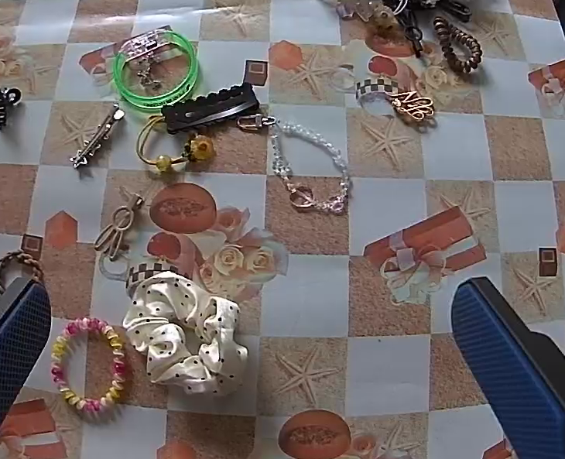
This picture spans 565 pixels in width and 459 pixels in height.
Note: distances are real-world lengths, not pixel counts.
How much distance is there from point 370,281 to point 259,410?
130 mm

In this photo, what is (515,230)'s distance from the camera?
38.1 centimetres

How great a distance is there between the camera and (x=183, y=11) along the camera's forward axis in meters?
0.414

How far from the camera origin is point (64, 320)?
0.348 m

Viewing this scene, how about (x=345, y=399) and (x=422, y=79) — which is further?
(x=422, y=79)

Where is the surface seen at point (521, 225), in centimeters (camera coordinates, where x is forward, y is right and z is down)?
(38.3, 21.0, 0.4)

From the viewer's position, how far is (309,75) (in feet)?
1.326

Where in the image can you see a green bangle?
[155, 74]

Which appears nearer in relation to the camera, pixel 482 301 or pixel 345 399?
pixel 482 301

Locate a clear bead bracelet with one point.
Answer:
(313, 173)

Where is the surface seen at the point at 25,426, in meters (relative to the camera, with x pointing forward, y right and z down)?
(0.324, -0.201, 0.169)

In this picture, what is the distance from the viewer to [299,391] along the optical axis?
0.346 meters

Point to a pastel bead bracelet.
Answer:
(92, 367)

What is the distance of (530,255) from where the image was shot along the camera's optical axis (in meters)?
0.377

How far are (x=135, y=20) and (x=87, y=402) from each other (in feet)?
1.133

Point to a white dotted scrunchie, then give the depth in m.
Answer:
[185,340], 0.336 m

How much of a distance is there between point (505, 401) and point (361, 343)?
271 mm

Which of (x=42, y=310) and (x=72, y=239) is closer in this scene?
(x=42, y=310)

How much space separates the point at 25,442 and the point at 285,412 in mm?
211

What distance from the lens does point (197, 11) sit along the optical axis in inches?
16.31

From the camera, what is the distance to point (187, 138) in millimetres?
386
